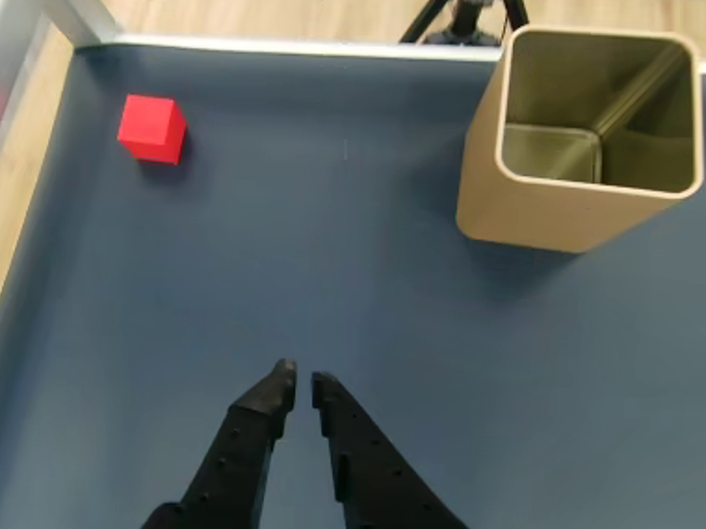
point x=212, y=414 depth estimate (inches) ... 9.9
camera depth of the red cube at pixel x=149, y=127 (inches) ... 10.1
estimated depth of point x=287, y=257 (inches) ... 10.3
depth of point x=259, y=355 (inches) ... 10.1
point x=495, y=403 to the red cube at pixel x=149, y=127 dist (inches) ... 9.8
